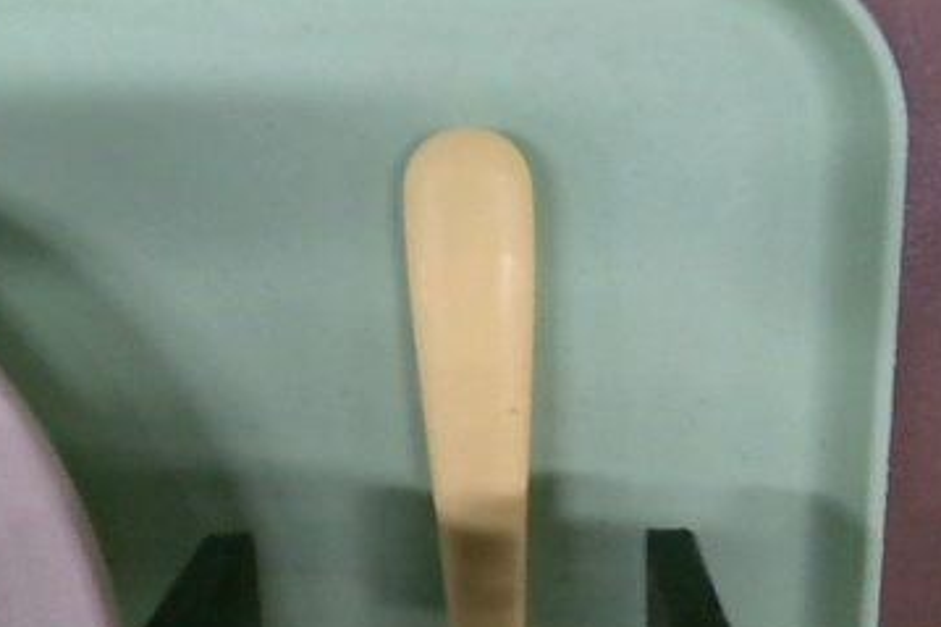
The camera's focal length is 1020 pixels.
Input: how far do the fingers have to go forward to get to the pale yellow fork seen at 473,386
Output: 6 millimetres along the approach axis.
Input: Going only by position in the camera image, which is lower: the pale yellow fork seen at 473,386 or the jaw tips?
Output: In the camera image, the jaw tips appear lower than the pale yellow fork seen at 473,386.
